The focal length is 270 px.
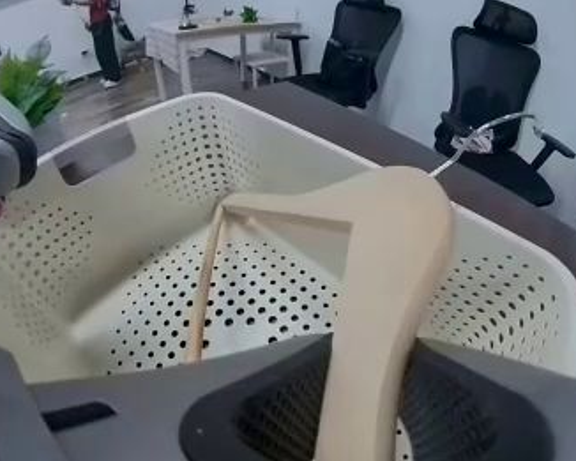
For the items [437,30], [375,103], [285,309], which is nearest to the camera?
[285,309]

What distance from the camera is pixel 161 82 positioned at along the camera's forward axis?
7.963ft

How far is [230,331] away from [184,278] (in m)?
0.08

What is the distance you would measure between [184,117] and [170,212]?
105mm

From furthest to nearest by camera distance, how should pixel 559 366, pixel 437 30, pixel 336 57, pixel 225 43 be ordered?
1. pixel 225 43
2. pixel 336 57
3. pixel 437 30
4. pixel 559 366

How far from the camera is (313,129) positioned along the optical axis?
19.95 inches

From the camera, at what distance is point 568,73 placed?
69.1 centimetres

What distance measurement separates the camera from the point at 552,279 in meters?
0.10

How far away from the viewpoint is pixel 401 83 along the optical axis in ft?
5.21

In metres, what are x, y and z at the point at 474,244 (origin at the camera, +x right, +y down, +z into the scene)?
(0.110, 0.011, 0.134)

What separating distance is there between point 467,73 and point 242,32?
153.6 cm

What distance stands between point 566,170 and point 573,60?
60.8 centimetres

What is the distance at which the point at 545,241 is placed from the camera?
274 mm

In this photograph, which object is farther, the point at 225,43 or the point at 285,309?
the point at 225,43

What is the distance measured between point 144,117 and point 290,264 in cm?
20.3

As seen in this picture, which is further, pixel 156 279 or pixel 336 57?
pixel 336 57

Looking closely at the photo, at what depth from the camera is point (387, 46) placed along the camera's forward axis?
1532mm

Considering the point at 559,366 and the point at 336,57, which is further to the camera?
the point at 336,57

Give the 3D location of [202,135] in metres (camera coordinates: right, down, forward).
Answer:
(-0.096, -0.100, 0.288)

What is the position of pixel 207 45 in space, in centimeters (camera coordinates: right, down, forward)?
(-137.0, -269.5, 361.8)

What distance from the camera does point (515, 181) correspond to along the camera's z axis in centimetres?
87.8

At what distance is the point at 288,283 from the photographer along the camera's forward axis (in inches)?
10.81

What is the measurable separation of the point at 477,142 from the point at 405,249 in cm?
135.7
